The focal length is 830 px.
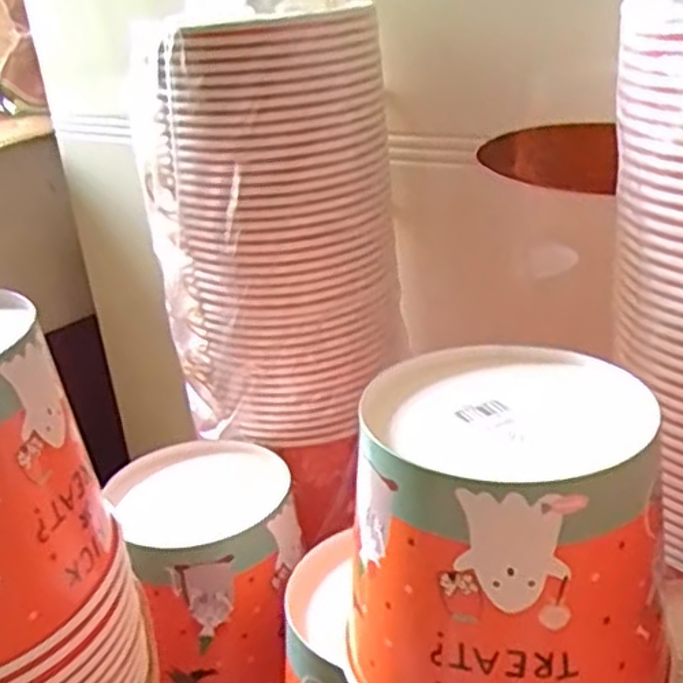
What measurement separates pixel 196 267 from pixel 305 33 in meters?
0.18

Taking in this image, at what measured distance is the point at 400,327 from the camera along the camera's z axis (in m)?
0.67

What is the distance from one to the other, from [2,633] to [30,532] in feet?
0.15

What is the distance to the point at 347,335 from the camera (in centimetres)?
61.2

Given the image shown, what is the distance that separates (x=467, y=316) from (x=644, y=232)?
0.33 m

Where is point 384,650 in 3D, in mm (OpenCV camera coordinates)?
(19, 138, 371)

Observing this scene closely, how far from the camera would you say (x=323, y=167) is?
0.57m

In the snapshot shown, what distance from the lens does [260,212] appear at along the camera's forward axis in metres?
0.57

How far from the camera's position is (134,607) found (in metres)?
0.45

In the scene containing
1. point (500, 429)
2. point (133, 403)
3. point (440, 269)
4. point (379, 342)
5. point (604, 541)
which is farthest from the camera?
point (133, 403)

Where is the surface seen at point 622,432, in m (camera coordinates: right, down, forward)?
(0.119, 0.038, 0.350)

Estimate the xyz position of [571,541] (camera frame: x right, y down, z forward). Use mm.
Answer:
(90, 78, 323)

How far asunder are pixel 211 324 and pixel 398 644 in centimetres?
31.3

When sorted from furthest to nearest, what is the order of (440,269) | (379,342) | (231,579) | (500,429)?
1. (440,269)
2. (379,342)
3. (231,579)
4. (500,429)

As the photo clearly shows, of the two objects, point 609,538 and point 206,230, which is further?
point 206,230

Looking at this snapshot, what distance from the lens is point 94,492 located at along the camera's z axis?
16.52 inches

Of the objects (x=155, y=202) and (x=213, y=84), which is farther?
(x=155, y=202)

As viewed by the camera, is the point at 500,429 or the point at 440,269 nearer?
the point at 500,429

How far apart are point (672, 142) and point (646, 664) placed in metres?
0.24

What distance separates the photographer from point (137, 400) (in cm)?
136.6

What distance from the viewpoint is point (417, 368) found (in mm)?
420

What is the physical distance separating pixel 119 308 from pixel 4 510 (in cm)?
92.5

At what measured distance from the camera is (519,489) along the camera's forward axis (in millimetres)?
314
